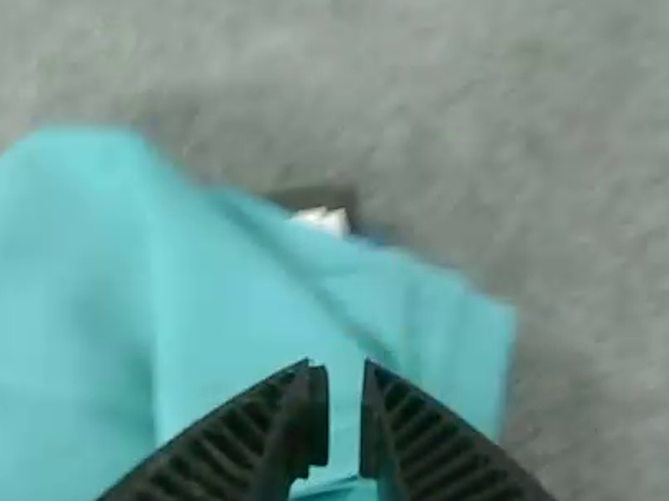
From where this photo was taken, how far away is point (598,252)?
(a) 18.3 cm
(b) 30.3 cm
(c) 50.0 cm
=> (b) 30.3 cm
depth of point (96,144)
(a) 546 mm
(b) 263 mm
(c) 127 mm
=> (b) 263 mm
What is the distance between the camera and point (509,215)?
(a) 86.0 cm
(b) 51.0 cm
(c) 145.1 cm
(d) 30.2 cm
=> (d) 30.2 cm
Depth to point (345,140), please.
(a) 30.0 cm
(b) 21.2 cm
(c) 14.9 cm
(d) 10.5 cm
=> (a) 30.0 cm
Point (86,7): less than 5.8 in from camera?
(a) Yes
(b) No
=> (b) No
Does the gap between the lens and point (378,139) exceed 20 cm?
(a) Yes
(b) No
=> (a) Yes
